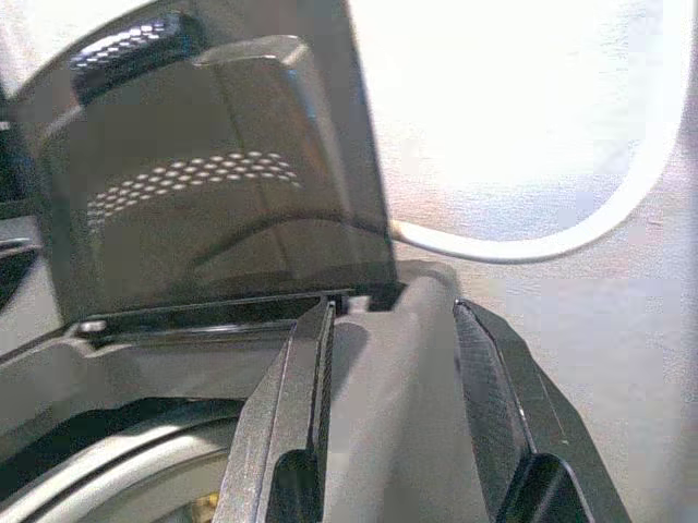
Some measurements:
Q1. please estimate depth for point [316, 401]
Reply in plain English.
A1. About 0.077 m.

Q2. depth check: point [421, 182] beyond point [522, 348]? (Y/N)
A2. Y

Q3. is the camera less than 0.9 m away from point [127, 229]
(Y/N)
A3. Y

